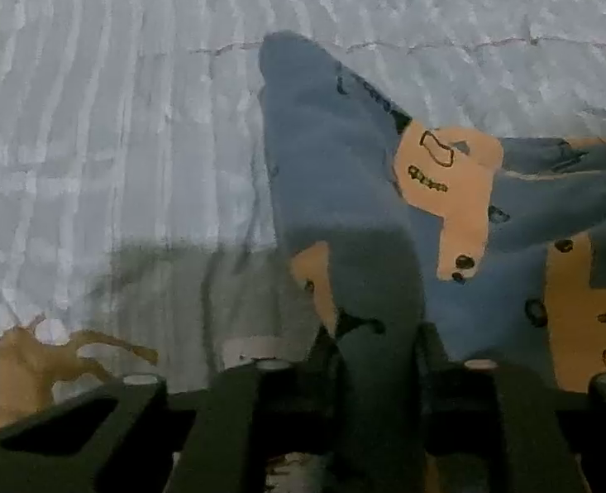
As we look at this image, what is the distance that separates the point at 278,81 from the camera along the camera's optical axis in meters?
0.20

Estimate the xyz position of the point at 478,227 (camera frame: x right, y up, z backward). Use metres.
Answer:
(0.060, 0.006, -0.206)

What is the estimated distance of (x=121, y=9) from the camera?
0.31 m

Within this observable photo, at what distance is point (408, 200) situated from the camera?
0.20m

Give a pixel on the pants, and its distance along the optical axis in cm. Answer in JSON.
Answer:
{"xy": [454, 197], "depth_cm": 20.9}

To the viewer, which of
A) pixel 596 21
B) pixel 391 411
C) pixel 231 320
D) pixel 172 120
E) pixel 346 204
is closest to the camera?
pixel 391 411

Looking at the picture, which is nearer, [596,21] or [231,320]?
[231,320]

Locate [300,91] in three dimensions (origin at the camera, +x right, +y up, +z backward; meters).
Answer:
(-0.001, 0.051, -0.199)

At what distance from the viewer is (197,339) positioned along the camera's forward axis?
0.19 meters

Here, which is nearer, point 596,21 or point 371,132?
point 371,132

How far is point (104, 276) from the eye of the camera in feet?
0.66

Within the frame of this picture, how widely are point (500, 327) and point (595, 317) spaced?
1.24 inches

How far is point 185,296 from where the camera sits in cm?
19.6

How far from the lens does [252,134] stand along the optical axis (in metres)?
0.25

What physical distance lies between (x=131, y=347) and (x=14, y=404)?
0.04 m

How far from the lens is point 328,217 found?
16.5 cm

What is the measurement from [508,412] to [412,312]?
5.4cm

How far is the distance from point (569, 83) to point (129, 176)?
0.22 m
